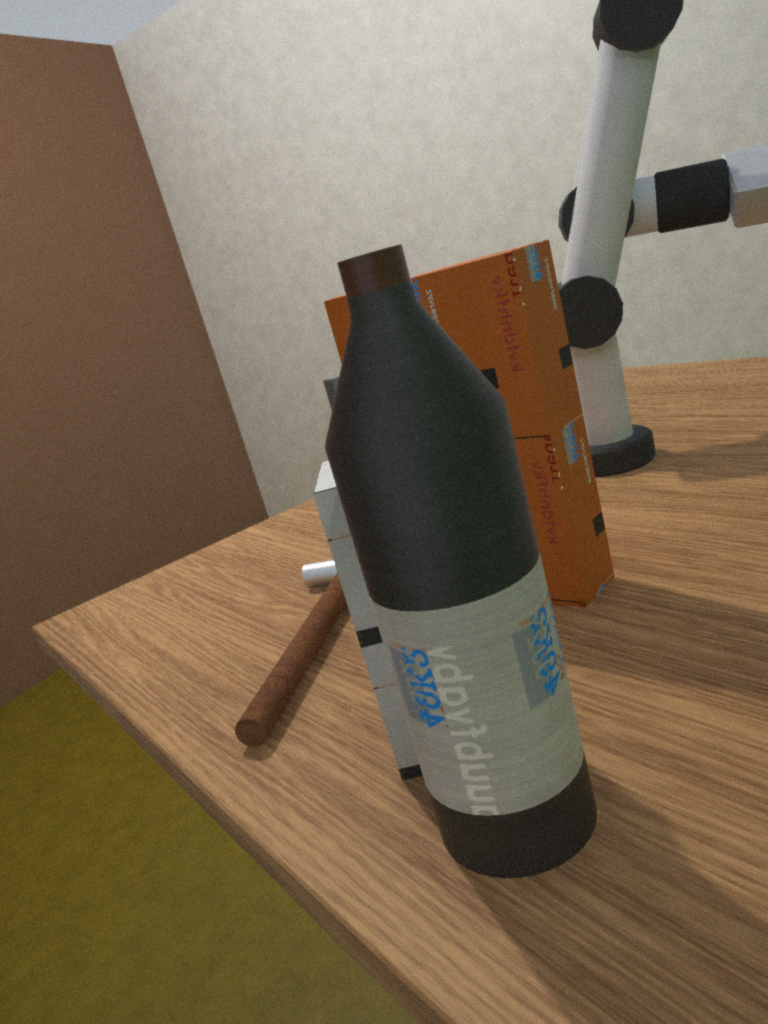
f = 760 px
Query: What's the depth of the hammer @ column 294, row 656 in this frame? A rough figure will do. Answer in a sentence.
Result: Measured from the camera, the hammer @ column 294, row 656 is 0.64 m away.
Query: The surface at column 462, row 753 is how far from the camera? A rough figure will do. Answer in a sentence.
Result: The camera sees the surface at column 462, row 753 at a depth of 0.37 m.
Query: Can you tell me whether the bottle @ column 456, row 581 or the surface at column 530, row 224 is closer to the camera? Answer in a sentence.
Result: Depth-wise, of the bottle @ column 456, row 581 and the surface at column 530, row 224, the nearer is the bottle @ column 456, row 581.
